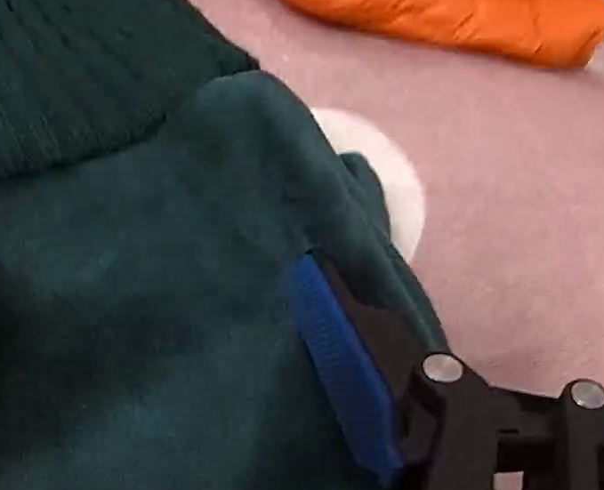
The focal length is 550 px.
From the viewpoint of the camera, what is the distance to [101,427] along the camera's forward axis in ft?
0.320

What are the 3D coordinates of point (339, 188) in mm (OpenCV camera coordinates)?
(9, -13, 133)

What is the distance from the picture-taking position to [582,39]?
269 mm

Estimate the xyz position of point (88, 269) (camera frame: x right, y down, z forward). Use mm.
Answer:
(-46, 6, 113)

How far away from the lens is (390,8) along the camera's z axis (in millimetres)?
224

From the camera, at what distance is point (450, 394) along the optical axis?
0.078 m

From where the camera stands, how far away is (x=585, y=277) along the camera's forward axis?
0.180 m

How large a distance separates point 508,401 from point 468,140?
14.4cm

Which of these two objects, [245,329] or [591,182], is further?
[591,182]

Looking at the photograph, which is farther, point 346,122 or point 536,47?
point 536,47

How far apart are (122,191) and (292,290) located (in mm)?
47

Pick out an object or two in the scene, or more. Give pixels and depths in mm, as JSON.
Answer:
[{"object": "pink blanket", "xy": [591, 183], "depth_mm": 213}]

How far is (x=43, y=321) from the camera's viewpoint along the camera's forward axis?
10.5cm

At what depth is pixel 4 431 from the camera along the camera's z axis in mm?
90

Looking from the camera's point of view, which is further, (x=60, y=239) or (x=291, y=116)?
(x=291, y=116)

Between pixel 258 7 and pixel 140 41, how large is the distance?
0.095 m

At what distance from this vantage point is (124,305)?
11.2cm

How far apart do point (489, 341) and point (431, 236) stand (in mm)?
39
